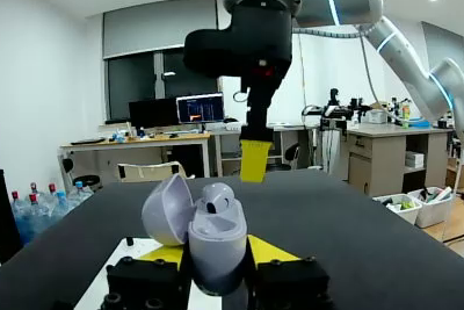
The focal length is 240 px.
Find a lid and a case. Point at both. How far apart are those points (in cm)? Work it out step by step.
Lid: at (166, 208), depth ≈ 9.8 cm
Case: at (217, 239), depth ≈ 9.3 cm
Difference across the image ≈ 2.4 cm
Depth difference = 9.8 - 9.3 = 0.5 cm
Distance = √(difference across the image² + depth difference²) = √(2.4² + 0.5²) = 2.5 cm
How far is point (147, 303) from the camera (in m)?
0.065
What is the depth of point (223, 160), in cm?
251.2
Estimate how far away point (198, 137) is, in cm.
215.9
